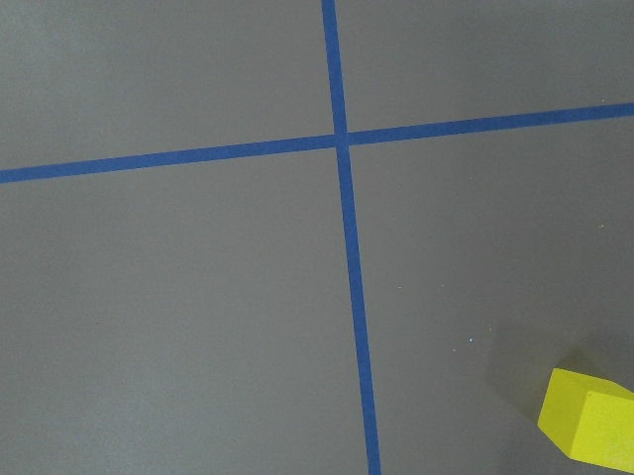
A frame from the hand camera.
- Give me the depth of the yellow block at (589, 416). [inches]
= 12.3
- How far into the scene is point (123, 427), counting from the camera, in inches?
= 14.6
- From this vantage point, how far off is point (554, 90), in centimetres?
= 34.8
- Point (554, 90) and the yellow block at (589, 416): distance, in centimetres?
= 23.7
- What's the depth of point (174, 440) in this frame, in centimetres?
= 37.1
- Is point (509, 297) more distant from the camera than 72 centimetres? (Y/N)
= N
